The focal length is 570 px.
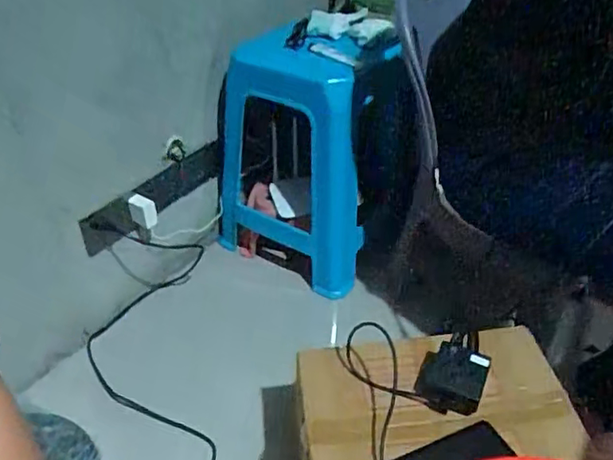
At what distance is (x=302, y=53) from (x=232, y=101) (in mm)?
186

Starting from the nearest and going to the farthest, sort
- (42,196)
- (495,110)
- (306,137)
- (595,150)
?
(495,110), (595,150), (42,196), (306,137)

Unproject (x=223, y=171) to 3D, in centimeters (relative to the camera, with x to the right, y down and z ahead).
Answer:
(-18.7, -13.2, 128.1)

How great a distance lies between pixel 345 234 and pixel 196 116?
407mm

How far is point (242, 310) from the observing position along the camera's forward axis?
1259 millimetres

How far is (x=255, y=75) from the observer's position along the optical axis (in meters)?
1.09

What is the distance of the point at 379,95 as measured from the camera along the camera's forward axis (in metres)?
1.00

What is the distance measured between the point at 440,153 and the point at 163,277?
66.3 cm

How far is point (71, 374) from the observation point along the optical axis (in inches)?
42.82

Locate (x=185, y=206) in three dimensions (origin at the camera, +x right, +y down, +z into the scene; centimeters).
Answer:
(-28.3, -5.5, 132.7)

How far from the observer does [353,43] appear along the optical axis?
45.20 inches

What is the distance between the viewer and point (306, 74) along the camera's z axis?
40.80 inches

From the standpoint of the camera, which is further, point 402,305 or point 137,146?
point 402,305

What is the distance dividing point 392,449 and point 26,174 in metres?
0.76

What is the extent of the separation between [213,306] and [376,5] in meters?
0.73

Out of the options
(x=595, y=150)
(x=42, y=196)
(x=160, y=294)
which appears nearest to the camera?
(x=595, y=150)

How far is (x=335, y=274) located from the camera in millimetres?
1270

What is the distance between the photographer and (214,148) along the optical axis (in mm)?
1269

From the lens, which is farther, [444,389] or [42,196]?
[42,196]

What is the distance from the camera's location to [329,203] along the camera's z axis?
125.9cm

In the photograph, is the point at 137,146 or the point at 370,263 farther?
the point at 370,263

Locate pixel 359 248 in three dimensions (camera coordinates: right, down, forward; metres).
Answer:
(0.117, 0.041, 1.255)

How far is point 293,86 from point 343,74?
104 millimetres
